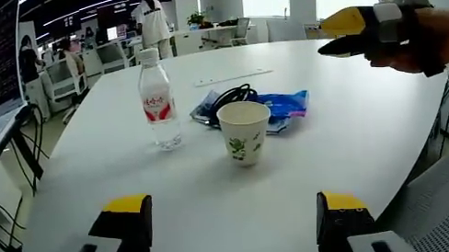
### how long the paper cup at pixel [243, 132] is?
Approx. 9.7cm

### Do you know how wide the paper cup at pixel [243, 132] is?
Approx. 6.1cm

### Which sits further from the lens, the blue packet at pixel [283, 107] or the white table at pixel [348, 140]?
The blue packet

